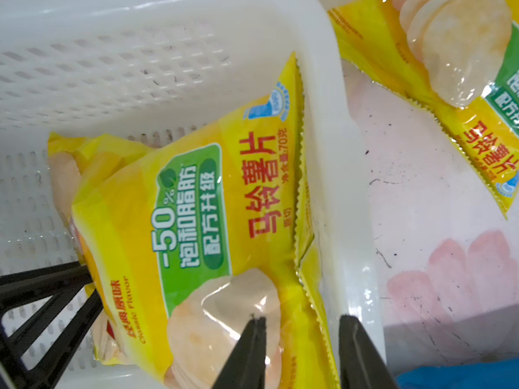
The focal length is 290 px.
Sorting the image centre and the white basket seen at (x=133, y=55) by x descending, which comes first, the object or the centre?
the centre

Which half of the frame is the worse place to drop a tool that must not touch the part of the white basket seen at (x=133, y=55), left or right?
left

